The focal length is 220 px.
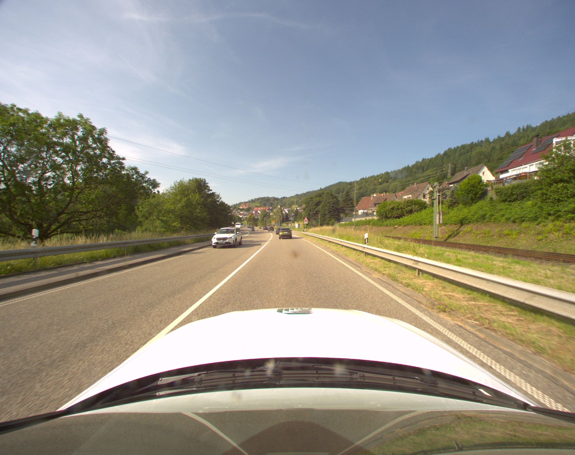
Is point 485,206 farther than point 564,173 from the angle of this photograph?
Yes

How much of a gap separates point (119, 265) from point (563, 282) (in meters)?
13.5

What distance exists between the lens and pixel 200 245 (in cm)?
1810

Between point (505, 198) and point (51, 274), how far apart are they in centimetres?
4080

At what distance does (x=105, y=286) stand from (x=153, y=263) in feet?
13.4

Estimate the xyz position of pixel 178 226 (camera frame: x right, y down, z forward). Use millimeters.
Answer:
(-15863, 54, 30062)

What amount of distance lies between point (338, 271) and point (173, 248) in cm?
1221

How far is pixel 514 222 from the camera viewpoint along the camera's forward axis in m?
23.0

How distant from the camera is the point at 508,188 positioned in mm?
26392

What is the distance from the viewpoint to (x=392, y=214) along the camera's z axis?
53375 millimetres

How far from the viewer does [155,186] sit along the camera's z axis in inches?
848

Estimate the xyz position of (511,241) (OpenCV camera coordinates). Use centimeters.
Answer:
(2066, 140, 2020)

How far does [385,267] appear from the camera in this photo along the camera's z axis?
7.02 m

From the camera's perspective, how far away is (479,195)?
31985mm

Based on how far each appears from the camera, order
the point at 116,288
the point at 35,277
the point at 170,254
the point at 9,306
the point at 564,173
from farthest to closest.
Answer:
the point at 564,173, the point at 170,254, the point at 35,277, the point at 116,288, the point at 9,306

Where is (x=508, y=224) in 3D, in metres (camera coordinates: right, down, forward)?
(23.63, -0.23, 23.41)

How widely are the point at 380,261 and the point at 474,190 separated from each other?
34.5 m

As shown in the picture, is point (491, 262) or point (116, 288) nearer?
point (116, 288)

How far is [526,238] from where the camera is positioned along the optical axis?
760 inches

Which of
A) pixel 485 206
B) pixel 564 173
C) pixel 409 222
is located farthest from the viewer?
pixel 409 222

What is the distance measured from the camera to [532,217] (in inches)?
830

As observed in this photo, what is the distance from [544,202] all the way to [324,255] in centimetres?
2373

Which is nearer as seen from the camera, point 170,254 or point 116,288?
point 116,288
